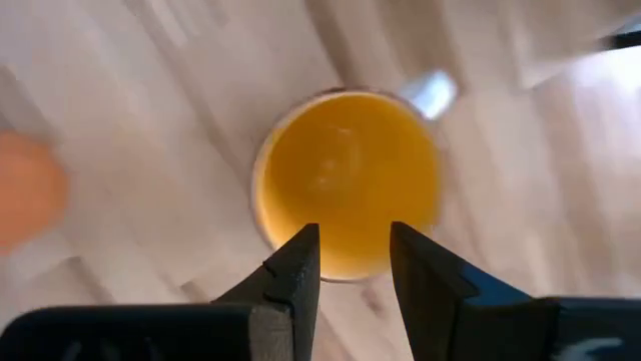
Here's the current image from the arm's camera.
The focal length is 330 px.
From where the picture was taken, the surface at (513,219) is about 27.1 cm away.
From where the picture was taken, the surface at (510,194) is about 26.5 cm away.
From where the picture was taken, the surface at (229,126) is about 22.4 cm away.
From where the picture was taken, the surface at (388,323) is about 27.6 cm away.
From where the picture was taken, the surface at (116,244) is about 23.1 cm away.
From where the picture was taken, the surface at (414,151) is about 14.8 cm away.
